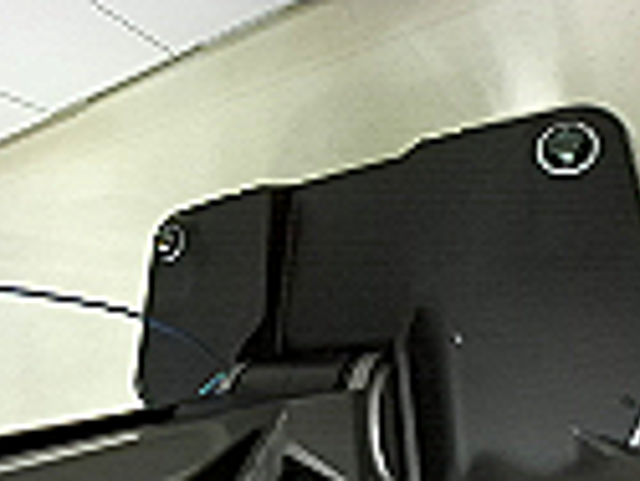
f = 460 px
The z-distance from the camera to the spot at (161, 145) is 1.177 meters.
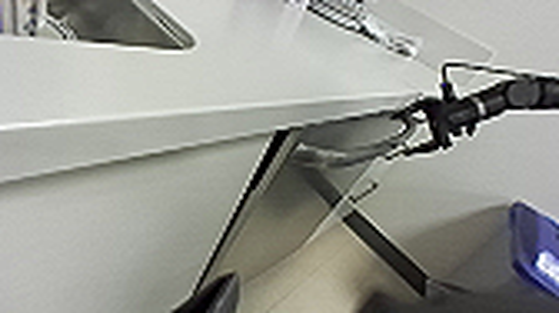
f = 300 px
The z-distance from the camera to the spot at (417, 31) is 1.253 meters.
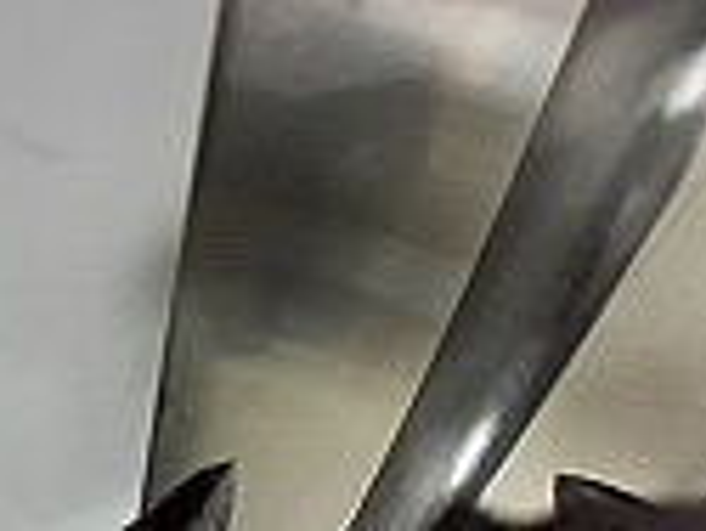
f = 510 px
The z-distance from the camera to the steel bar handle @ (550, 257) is 0.143 meters.
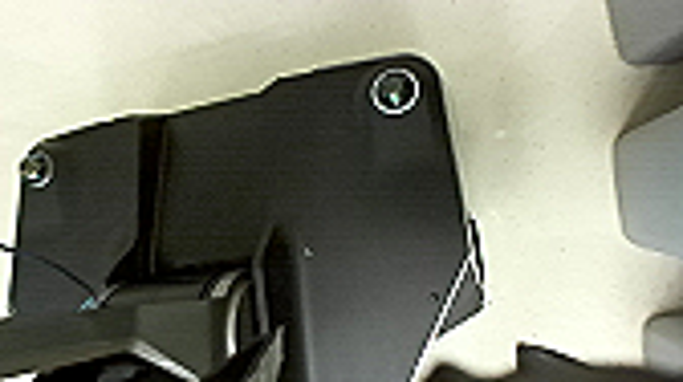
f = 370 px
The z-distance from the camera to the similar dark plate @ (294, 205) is 0.436 meters.
